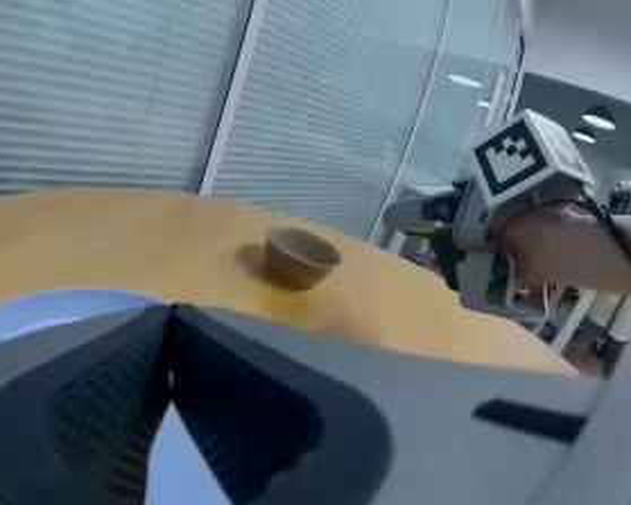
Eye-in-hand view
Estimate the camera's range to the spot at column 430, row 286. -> Around 26.9 inches.
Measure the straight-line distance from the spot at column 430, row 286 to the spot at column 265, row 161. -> Around 18.1 inches.
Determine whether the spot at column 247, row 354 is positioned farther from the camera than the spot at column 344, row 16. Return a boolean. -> False
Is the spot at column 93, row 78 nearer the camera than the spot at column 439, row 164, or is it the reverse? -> The spot at column 93, row 78.
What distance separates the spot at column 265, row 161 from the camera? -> Around 33.0 inches.
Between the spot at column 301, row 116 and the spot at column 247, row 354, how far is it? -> Around 33.7 inches.
